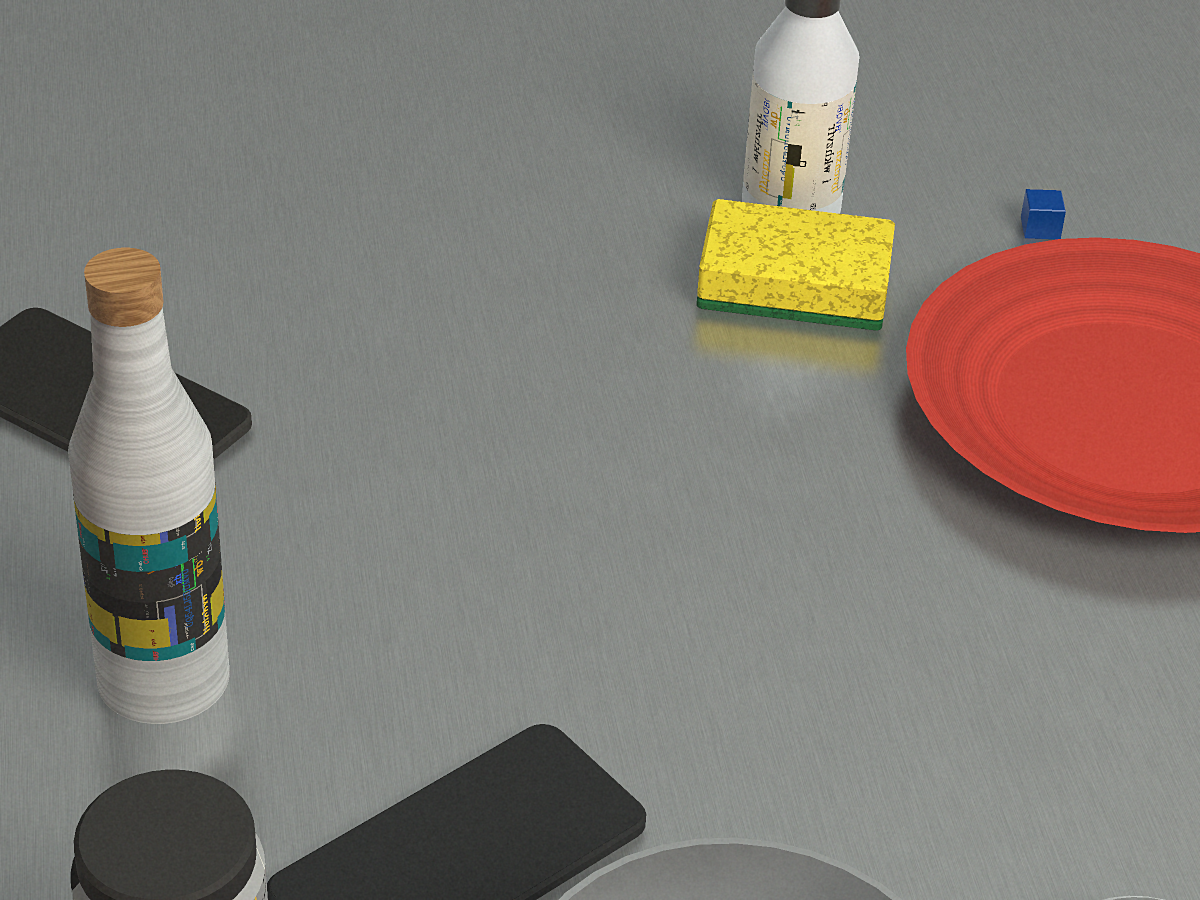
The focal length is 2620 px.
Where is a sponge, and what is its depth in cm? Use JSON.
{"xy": [796, 264], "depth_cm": 140.0}
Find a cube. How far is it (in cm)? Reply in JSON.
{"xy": [1043, 214], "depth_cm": 146.4}
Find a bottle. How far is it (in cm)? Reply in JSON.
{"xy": [146, 508], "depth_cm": 108.6}
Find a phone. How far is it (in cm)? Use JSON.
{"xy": [479, 831], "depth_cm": 111.9}
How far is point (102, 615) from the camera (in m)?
1.135
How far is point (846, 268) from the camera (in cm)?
139.9
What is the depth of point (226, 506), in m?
1.281
